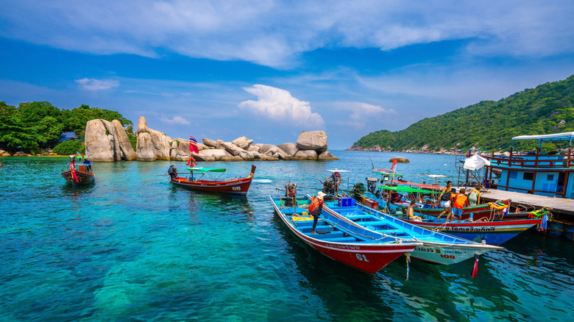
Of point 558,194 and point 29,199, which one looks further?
point 29,199

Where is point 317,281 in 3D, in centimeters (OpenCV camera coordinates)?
(122, 485, 1013)

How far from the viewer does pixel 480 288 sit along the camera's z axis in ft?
32.4

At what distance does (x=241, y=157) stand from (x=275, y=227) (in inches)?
2463

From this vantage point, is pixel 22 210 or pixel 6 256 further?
pixel 22 210

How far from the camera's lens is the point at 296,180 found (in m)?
41.0

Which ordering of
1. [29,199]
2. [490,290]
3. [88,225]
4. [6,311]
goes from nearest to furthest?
[6,311], [490,290], [88,225], [29,199]

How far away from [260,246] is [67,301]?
7.93 meters

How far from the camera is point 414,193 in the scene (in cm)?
2372

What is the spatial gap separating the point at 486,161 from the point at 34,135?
3841 inches

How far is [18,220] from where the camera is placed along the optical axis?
16.8m

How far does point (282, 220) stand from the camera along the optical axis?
1656 cm

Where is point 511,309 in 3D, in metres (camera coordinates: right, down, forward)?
(7.54, 4.99, 8.50)

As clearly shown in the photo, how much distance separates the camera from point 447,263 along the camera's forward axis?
34.9 feet

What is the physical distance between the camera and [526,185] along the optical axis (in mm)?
20656

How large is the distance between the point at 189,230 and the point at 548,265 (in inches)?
744

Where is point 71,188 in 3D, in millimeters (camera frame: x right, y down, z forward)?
(-24814, 3170, 29031)

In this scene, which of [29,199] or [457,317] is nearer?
[457,317]

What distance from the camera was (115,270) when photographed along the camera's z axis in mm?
10547

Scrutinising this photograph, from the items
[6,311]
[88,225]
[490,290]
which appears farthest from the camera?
[88,225]

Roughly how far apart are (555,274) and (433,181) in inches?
1544

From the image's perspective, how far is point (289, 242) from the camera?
47.4 feet

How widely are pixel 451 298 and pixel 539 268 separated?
6.01 meters
